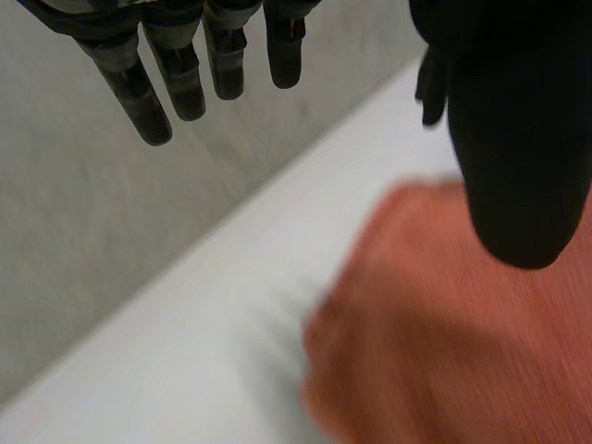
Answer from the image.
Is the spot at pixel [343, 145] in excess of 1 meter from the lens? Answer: no
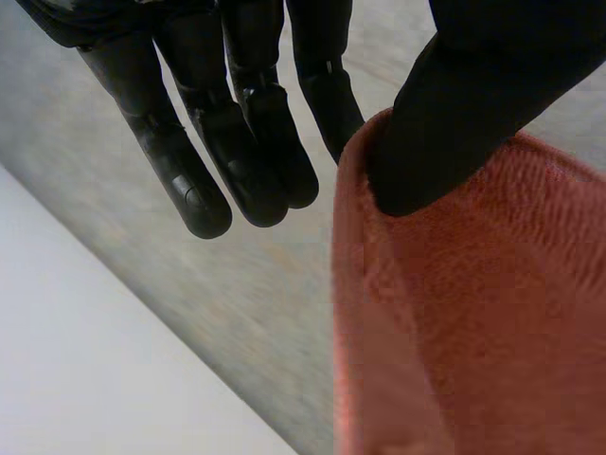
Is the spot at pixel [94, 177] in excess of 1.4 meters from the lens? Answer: no
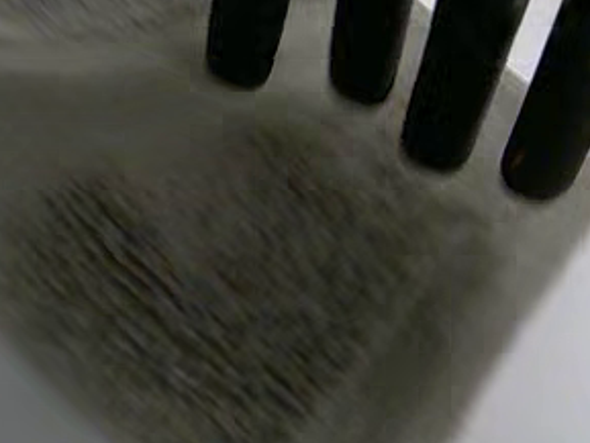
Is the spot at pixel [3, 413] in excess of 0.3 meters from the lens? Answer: no
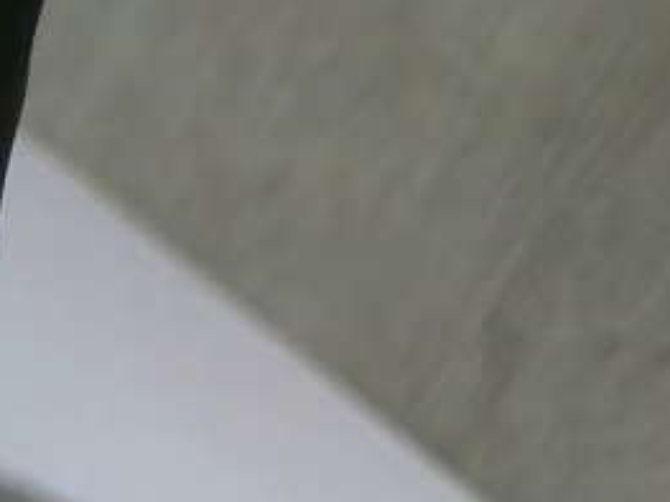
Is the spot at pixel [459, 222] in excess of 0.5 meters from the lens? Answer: yes
